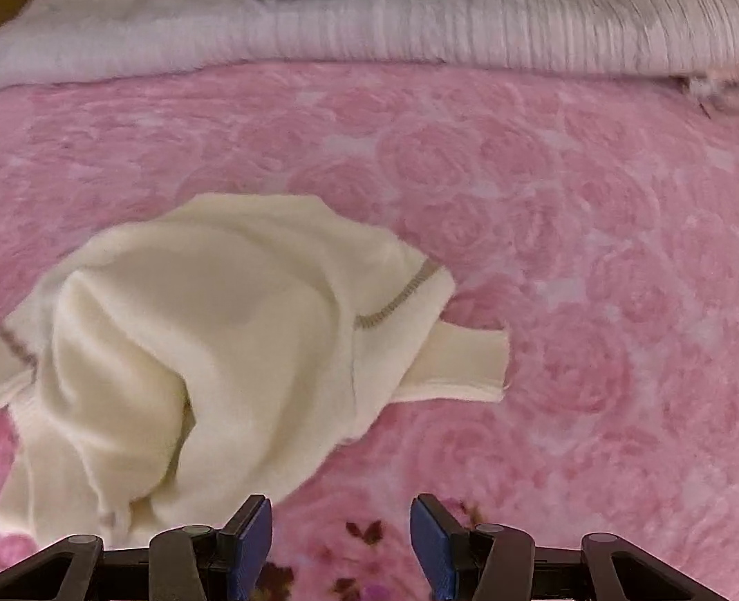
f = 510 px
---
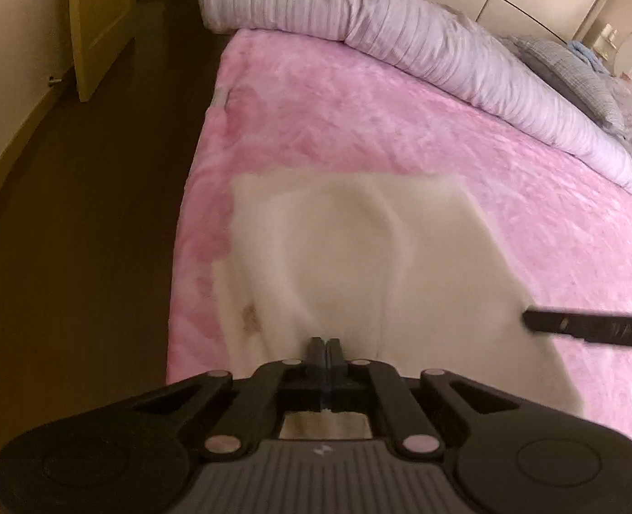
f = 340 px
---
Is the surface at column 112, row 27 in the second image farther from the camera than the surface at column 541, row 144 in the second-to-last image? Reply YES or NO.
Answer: YES
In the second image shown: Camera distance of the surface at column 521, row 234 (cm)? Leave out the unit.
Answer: 30.7
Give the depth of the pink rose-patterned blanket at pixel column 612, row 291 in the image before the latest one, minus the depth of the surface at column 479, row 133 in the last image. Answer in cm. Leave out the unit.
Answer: 12.3
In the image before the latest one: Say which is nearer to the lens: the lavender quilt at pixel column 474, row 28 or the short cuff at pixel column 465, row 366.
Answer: short cuff
